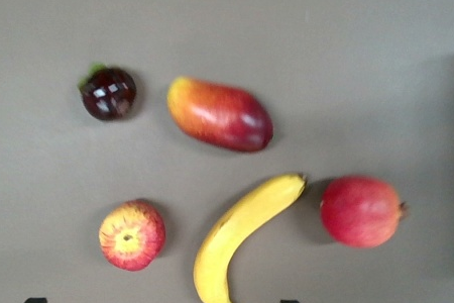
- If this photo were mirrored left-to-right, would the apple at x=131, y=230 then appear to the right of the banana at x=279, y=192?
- Yes
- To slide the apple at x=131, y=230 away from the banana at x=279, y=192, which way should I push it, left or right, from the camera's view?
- Left
